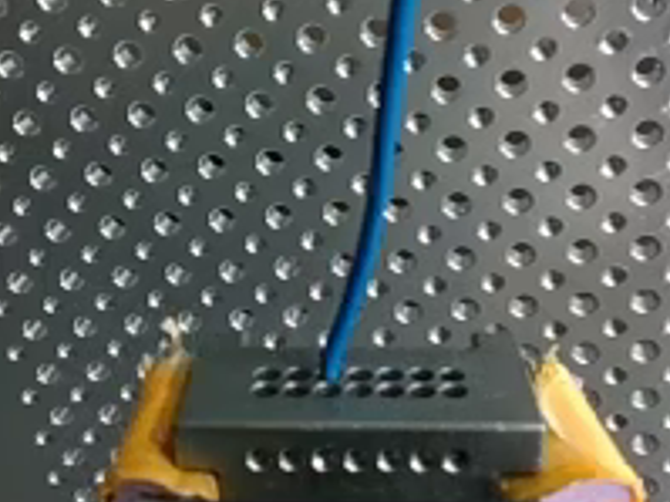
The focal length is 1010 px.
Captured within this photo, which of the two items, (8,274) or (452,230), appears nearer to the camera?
(452,230)

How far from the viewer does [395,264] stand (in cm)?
35.0

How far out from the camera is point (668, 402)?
1.179 feet

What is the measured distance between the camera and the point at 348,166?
1.090 feet

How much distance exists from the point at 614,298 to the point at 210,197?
0.463 feet

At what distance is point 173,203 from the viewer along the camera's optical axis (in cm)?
34.8

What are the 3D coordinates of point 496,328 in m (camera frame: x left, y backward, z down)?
(-0.057, -0.358, 0.027)

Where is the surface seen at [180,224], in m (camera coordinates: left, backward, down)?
(0.054, -0.351, -0.009)

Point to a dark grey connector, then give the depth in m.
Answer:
[361,412], 0.114 m

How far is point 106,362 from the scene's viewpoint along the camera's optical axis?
0.383 m

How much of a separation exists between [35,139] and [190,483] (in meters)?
0.251

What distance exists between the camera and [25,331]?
0.382 meters

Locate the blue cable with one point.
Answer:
(385, 122)

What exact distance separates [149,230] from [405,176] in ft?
0.303

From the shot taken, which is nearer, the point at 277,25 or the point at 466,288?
the point at 277,25

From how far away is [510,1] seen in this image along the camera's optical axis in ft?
0.988

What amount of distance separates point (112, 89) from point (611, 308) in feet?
0.599

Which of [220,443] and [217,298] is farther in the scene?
[217,298]

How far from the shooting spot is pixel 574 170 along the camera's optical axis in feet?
1.060
